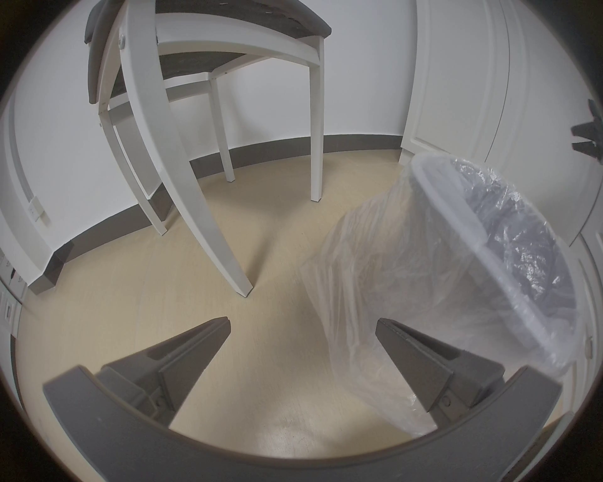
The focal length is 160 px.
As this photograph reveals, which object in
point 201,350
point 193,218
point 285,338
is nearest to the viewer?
point 201,350

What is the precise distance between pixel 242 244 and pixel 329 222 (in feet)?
0.738

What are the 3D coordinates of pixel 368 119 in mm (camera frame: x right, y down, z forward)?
(364, -658, 707)

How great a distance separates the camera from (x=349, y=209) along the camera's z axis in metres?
0.457

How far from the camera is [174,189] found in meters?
0.120

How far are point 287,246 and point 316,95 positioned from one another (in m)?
0.346

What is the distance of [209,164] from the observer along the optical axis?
2.068ft

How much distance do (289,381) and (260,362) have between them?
5.3 centimetres

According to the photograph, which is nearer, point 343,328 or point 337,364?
point 337,364

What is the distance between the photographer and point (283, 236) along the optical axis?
0.390 metres

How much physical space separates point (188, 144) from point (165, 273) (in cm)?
55.9

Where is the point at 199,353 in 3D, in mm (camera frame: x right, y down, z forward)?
(-50, 55, 62)

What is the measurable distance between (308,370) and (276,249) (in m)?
0.247

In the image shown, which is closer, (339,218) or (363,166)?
(339,218)

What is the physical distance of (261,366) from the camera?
209mm

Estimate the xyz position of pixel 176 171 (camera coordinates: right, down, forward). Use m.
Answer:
(-0.109, -0.062, 0.114)

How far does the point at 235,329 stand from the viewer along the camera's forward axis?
24.8 centimetres

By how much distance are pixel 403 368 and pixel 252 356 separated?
238 mm

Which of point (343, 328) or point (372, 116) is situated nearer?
point (343, 328)

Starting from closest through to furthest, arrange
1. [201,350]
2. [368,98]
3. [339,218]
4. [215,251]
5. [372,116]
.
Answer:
[201,350] → [215,251] → [339,218] → [368,98] → [372,116]

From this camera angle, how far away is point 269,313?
267mm

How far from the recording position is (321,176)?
437mm

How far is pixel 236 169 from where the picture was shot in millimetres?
684
